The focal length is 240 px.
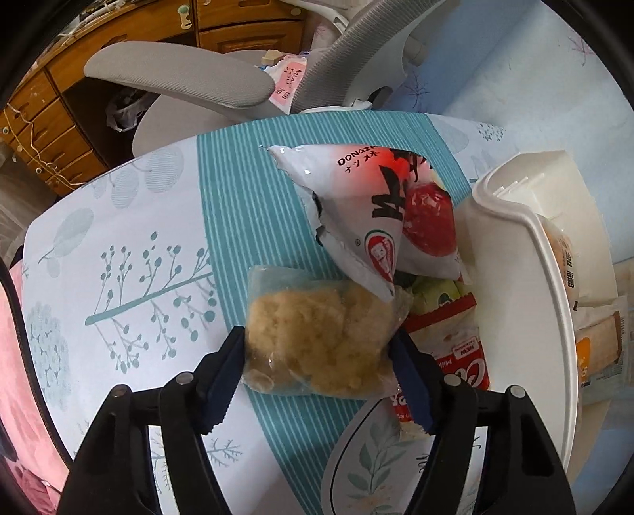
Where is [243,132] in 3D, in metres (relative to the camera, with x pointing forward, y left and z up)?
(0.160, 0.055, 0.104)

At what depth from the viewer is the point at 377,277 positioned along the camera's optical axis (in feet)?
0.308

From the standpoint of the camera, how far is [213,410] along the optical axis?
6.8 cm

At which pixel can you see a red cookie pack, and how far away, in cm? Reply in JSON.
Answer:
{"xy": [456, 349], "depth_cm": 11.2}

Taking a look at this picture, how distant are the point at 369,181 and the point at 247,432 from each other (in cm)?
14.4

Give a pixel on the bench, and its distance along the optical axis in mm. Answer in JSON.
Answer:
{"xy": [131, 246], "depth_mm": 126}

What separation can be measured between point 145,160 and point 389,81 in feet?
1.078

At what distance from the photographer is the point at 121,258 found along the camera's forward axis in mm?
123

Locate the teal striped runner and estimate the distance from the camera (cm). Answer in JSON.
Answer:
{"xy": [246, 206], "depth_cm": 14.6}

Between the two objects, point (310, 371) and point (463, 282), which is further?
point (463, 282)

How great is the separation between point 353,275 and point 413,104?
52.0 cm

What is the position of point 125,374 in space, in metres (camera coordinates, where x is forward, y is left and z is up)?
(0.106, 0.117, -0.066)

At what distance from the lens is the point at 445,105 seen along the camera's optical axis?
0.303 metres

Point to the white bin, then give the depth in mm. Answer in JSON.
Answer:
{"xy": [515, 277], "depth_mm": 100}

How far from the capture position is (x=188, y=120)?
0.375m

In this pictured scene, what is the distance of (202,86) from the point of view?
0.145 m

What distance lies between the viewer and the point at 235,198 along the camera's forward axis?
0.146m

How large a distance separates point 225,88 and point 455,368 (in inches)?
10.20

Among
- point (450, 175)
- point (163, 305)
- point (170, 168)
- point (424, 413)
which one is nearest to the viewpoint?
point (424, 413)

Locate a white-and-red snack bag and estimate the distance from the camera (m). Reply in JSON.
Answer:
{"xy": [380, 214], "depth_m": 0.092}

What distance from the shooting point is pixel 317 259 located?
5.71 inches

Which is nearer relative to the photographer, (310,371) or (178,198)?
(310,371)
